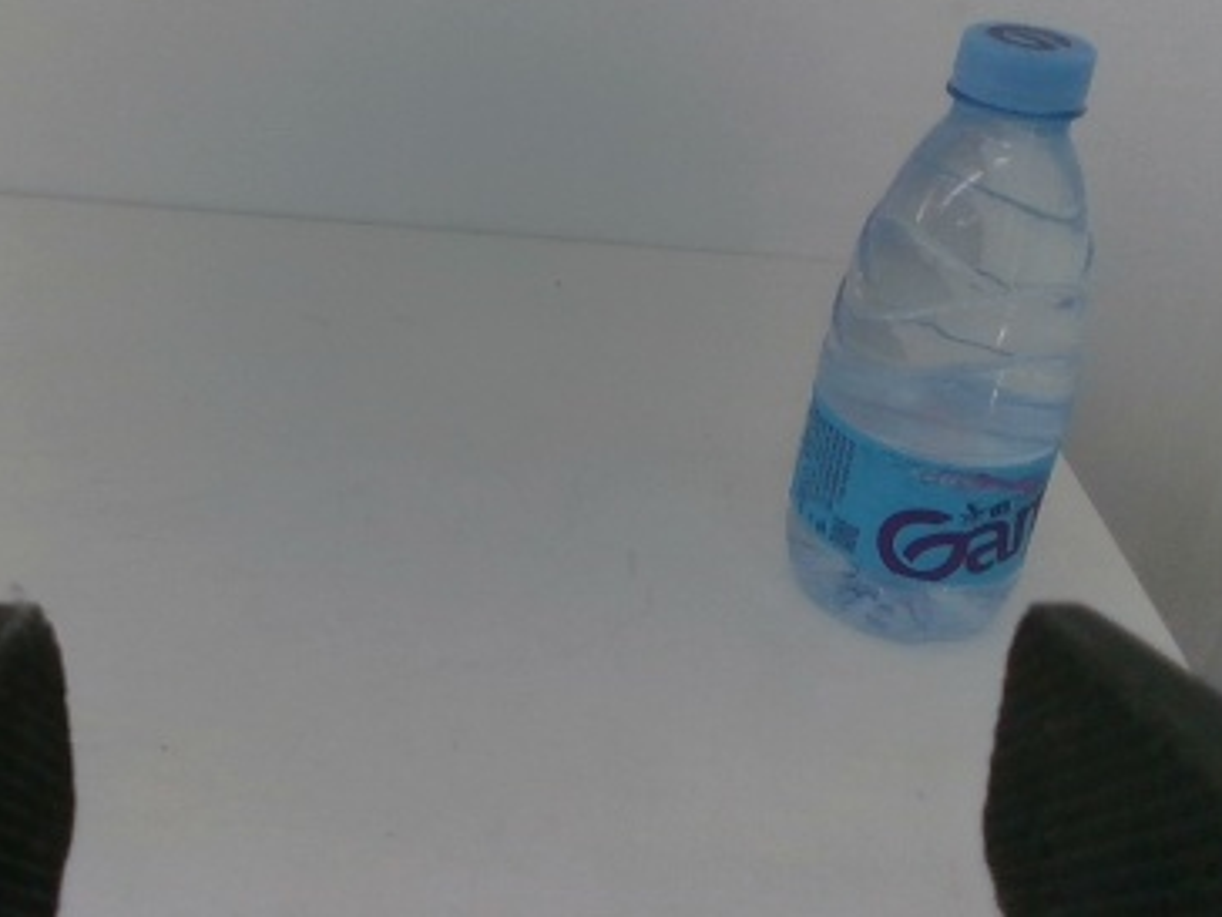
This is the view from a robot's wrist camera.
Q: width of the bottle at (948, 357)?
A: 62 millimetres.
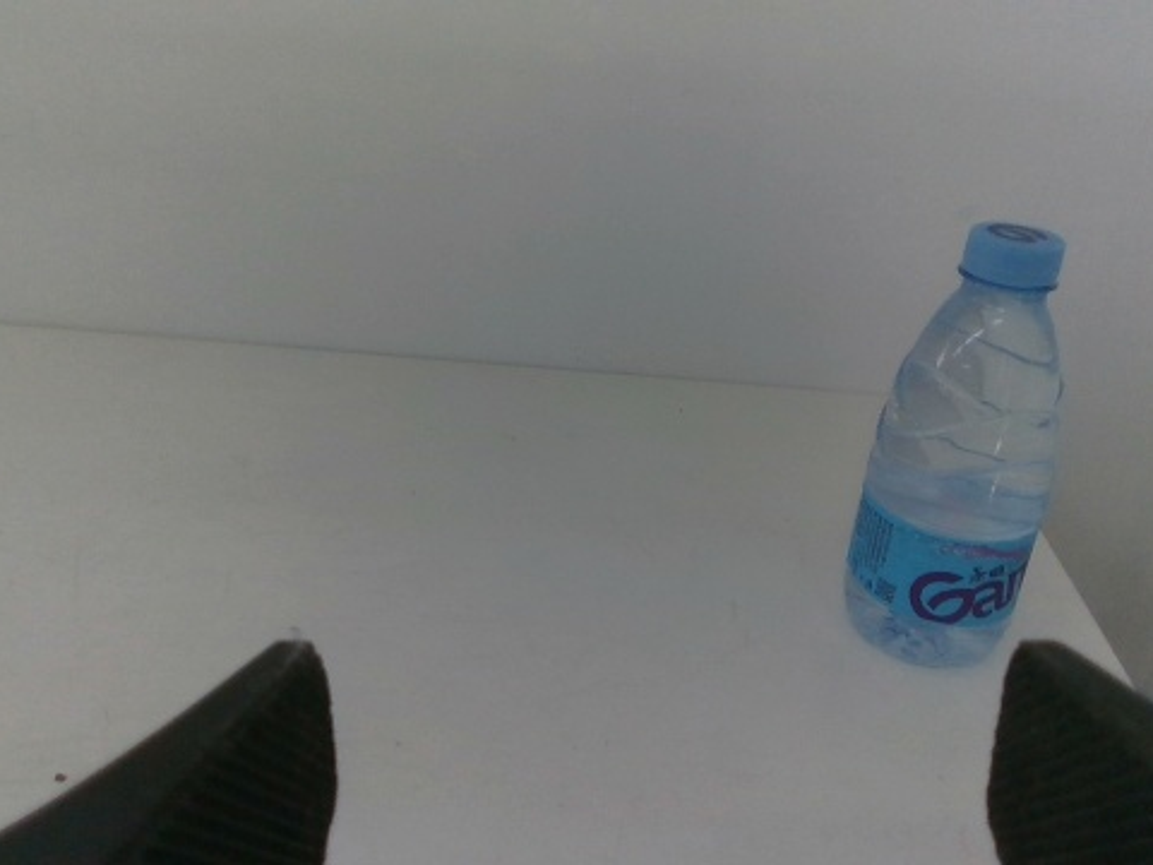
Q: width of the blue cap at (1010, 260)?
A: 29 millimetres.
